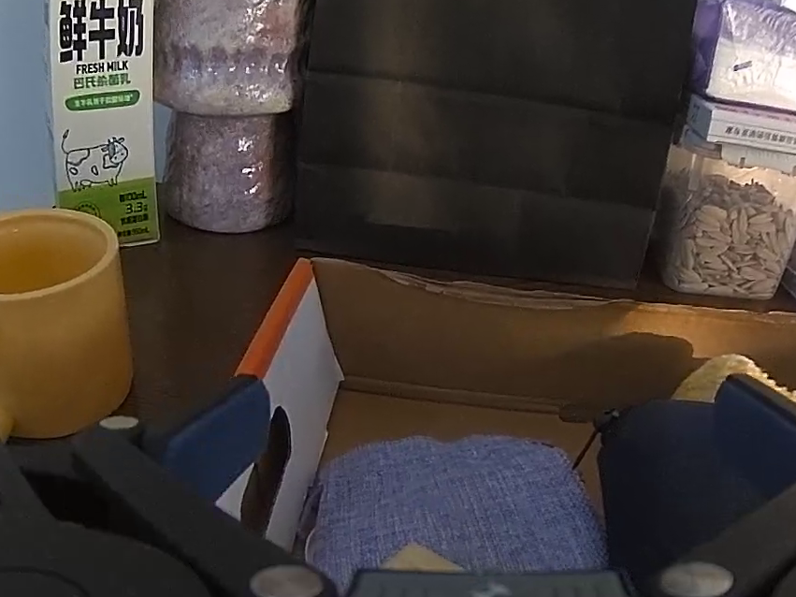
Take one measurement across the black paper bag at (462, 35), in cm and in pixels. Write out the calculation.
Physical span ≈ 25.4 cm
Endpoints: (315, 14), (688, 68)
Span in pixels = √((688 - 315)² + (68 - 14)²) = 377 px
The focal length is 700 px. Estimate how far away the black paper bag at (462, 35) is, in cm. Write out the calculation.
Distance from the camera = focal length × physical span / span in pixels = 700 × 25.4 / 377 = 47.2 cm
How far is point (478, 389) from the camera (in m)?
0.346
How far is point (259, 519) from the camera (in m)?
0.213
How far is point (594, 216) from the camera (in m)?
0.493
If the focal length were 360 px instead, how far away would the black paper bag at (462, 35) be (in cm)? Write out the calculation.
Distance from the camera = focal length × physical span / span in pixels = 360 × 25.4 / 377 = 24.3 cm
